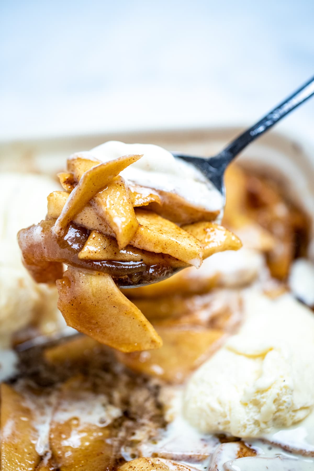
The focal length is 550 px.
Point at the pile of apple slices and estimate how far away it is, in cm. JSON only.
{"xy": [114, 248], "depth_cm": 22.9}
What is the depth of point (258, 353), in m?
0.275
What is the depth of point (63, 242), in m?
0.231
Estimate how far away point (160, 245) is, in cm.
22.9
